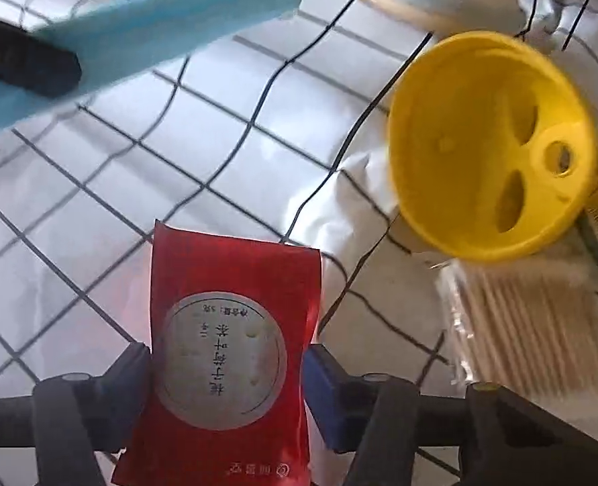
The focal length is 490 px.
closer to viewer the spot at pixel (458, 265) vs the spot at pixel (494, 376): the spot at pixel (494, 376)
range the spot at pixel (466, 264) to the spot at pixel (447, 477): 8 cm
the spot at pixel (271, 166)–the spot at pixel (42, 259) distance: 11 cm
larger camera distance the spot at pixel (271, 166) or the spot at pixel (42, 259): the spot at pixel (271, 166)
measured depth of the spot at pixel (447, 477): 16 cm
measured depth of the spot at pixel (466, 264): 19 cm
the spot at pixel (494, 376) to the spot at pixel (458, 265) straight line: 5 cm
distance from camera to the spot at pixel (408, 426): 8 cm
